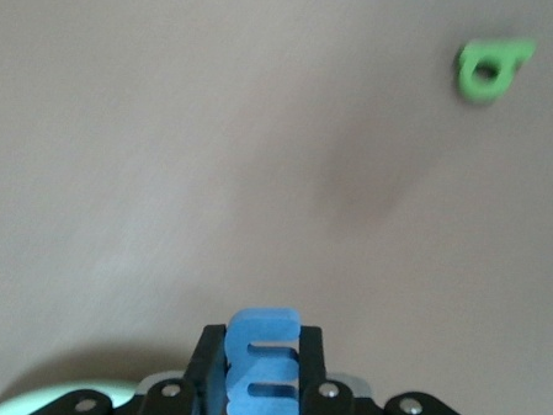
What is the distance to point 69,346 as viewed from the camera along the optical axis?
0.26 m

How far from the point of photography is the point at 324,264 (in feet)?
0.79

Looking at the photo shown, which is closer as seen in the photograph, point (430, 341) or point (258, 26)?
point (258, 26)

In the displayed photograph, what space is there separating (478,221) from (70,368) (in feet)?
0.75

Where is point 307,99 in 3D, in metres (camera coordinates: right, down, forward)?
(0.015, -0.051, 0.224)

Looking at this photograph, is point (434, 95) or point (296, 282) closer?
point (434, 95)

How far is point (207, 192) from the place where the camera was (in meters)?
0.24

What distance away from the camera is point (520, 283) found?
0.24m

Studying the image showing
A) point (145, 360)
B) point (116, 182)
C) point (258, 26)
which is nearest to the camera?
point (258, 26)

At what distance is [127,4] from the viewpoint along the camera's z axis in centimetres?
21.7

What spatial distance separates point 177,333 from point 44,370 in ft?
0.25

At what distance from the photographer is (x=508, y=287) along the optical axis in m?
0.24

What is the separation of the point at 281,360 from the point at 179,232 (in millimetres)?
115

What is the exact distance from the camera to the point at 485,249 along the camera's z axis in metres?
0.24

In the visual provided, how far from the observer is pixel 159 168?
235 millimetres

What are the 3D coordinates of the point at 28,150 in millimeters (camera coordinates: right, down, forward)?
(-122, -28, 236)

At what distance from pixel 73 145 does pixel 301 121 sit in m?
0.11

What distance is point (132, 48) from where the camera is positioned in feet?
0.73

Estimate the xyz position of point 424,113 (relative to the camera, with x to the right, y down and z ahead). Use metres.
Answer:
(0.070, -0.044, 0.222)

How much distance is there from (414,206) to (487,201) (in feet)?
0.12

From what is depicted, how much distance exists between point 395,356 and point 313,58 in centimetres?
15.8

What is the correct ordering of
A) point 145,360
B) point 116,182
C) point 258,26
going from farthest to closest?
point 145,360 → point 116,182 → point 258,26
